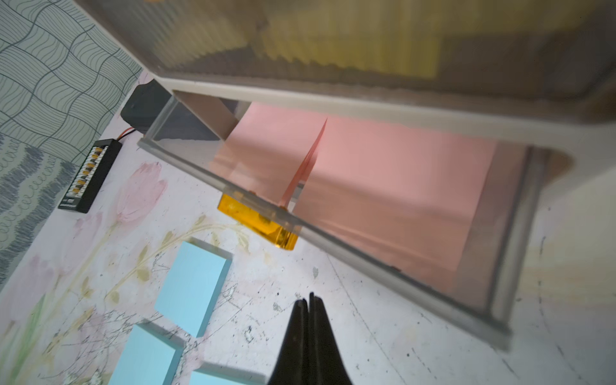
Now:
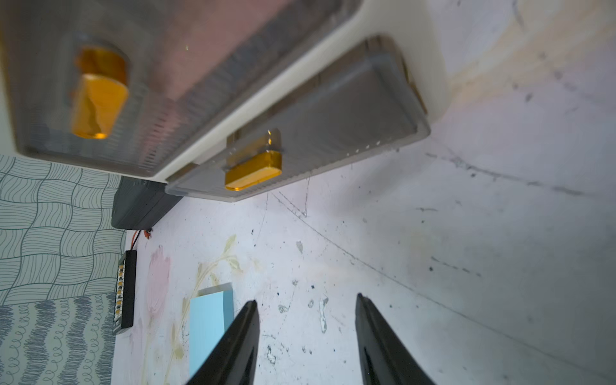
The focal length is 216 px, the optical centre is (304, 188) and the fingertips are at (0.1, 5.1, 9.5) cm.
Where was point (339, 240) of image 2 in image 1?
[351, 292]
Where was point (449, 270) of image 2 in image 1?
[418, 363]
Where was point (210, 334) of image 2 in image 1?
[197, 285]
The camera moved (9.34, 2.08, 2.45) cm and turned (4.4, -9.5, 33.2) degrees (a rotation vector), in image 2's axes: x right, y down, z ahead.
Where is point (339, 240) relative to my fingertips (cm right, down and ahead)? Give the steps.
Same point in image 1: (351, 292)
Lens distortion: small
Without the rotation = (351, 292) rotated by (-4.4, 9.5, -33.2) degrees = (452, 262)
Shift in x = 452 - 339 = 113 px
Pixels from centre = 452 - 304 = 148 px
Depth = (focal length * move right - pixels from centre * move ahead) / shift = (216 * 9.34 - 148 * 2.45) / 113 = (2017.44 - 362.6) / 113 = 1654.84 / 113 = 14.6 cm
Right of the camera ≈ 2.4 cm
Down from the camera ≈ 3.3 cm
Offset = (right, down, depth) - fingertips = (2.4, 3.3, 14.6) - (0.1, 5.1, 9.5) = (2.3, -1.8, 5.1) cm
Is that point where the fingertips would close? no
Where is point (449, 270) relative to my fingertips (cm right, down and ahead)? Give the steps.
Same point in image 1: (418, 363)
Lens distortion: small
Without the rotation = (418, 363) rotated by (-4.4, 9.5, -33.2) degrees = (581, 297)
Shift in x = 581 - 449 = 132 px
Pixels from centre = 581 - 304 = 277 px
Depth = (focal length * move right - pixels from centre * move ahead) / shift = (216 * 9.34 - 277 * 2.45) / 132 = (2017.44 - 678.65) / 132 = 1338.79 / 132 = 10.1 cm
Right of the camera ≈ 6.8 cm
Down from the camera ≈ 3.6 cm
Offset = (right, down, depth) - fingertips = (6.8, 3.6, 10.1) - (0.1, 5.1, 9.5) = (6.7, -1.5, 0.6) cm
Is that point where the fingertips would close? no
